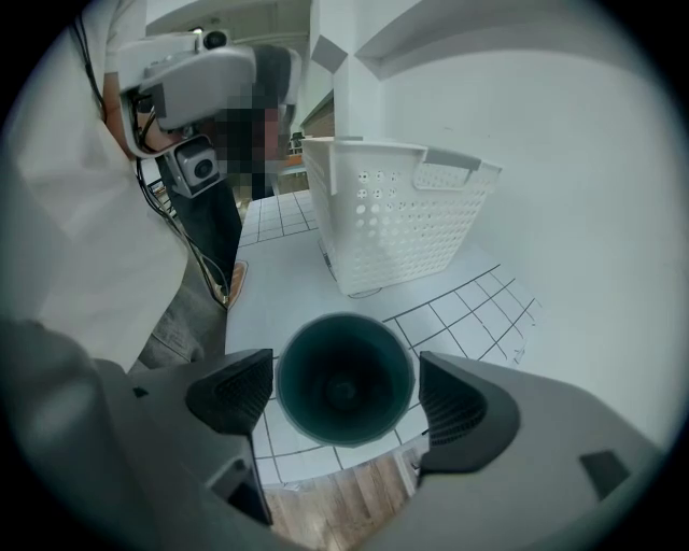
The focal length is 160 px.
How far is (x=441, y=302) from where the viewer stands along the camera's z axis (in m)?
0.253

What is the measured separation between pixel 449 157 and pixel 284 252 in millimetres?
337

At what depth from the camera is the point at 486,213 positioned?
1.128 ft

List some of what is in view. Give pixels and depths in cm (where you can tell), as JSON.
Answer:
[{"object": "basket", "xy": [394, 210], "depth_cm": 16.1}, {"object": "cup", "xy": [345, 377]}]

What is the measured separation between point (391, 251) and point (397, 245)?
0.037ft

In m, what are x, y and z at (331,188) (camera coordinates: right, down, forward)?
(-0.011, -0.071, 0.132)

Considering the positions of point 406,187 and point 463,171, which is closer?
point 406,187

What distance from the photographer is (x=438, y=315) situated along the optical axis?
236 millimetres

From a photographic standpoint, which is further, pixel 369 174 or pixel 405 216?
pixel 405 216

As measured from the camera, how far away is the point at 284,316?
0.788 feet

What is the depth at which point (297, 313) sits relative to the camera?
24.5cm

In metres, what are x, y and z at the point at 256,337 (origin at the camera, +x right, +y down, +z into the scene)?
(-0.132, 0.102, 0.215)

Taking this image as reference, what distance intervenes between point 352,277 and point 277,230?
294 mm

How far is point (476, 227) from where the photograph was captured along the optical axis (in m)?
0.373

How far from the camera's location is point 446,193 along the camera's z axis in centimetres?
15.8

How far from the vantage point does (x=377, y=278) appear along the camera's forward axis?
0.250m

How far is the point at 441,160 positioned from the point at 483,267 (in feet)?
1.074

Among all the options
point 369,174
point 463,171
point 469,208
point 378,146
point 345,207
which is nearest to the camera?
point 378,146
